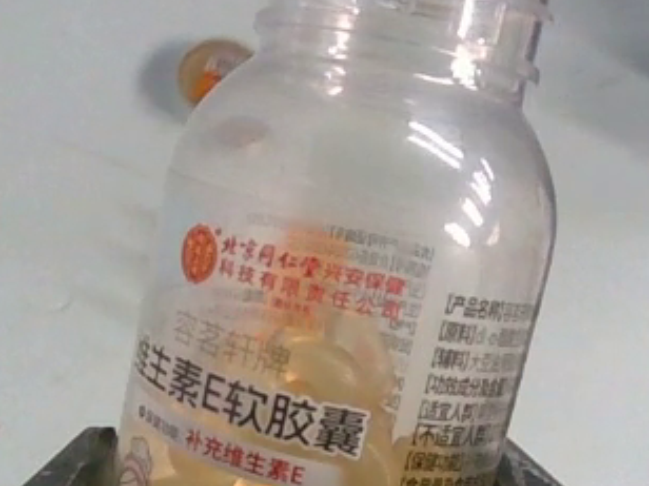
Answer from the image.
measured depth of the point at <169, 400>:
10 centimetres
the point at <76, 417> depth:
33 centimetres
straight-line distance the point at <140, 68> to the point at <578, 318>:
22 centimetres
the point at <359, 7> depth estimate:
10 centimetres
